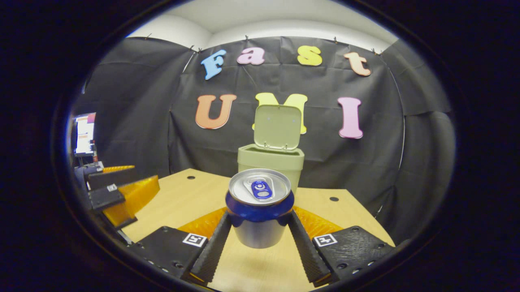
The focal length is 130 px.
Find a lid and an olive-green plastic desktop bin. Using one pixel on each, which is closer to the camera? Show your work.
Lid: at (277, 118), depth ~ 51.3 cm
Olive-green plastic desktop bin: at (255, 155), depth ~ 36.1 cm
Depths: 36.1 < 51.3
Closer: olive-green plastic desktop bin
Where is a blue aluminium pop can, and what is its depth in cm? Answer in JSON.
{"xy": [258, 196], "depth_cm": 9.7}
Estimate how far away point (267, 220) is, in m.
0.088
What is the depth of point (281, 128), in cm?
52.4
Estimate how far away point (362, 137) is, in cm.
63.6
